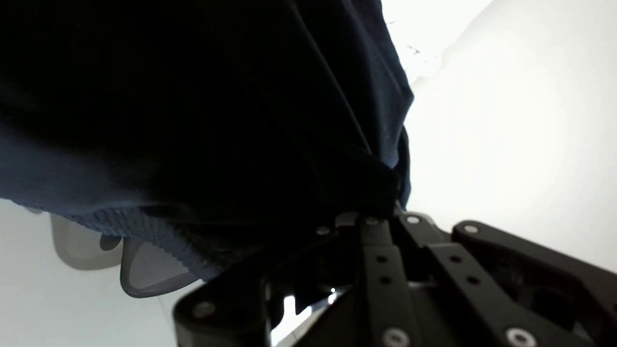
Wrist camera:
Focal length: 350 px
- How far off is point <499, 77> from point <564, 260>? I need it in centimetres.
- 222.2 cm.
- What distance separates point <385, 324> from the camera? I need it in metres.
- 0.071 m.
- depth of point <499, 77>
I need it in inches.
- 79.1 in.
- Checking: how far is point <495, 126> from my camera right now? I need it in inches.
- 79.9 in.
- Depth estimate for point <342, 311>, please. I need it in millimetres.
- 87 mm.
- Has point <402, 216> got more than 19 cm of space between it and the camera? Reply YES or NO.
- NO.
